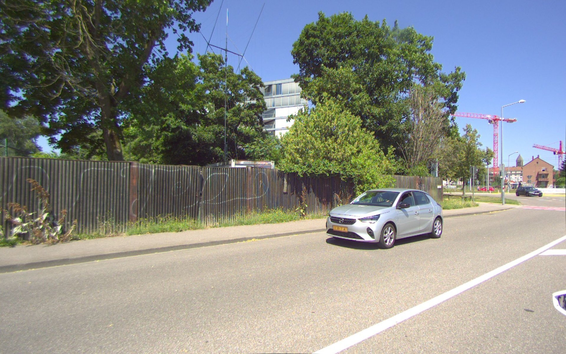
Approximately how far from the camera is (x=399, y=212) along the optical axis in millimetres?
7488

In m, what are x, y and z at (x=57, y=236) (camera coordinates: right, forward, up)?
(-5.89, 7.50, -1.42)

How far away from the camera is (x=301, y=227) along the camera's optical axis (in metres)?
9.52

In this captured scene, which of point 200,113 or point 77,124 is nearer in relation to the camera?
point 77,124

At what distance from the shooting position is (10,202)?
6650mm

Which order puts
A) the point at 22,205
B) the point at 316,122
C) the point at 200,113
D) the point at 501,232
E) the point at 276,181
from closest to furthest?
the point at 22,205, the point at 501,232, the point at 276,181, the point at 316,122, the point at 200,113

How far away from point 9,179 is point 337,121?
567 inches

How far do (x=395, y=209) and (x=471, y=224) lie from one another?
564cm

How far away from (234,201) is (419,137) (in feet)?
57.9

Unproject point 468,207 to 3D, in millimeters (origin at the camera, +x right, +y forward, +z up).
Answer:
(11451, 18133, -1712)

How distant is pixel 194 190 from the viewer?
9.71m

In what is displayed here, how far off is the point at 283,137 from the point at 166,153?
18956 mm

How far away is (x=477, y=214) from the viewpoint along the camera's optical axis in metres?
14.8

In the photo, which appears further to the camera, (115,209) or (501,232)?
(501,232)

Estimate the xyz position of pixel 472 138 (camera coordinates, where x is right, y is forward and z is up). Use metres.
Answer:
(23.46, 36.26, 4.89)

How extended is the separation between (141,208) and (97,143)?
13.6m

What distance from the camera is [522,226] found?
10.6 m

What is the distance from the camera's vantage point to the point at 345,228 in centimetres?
788

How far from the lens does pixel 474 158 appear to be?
34968 millimetres

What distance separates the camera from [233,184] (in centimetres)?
1069

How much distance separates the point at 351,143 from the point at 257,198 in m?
7.88

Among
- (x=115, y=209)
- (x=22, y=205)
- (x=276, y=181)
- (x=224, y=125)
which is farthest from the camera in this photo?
(x=224, y=125)
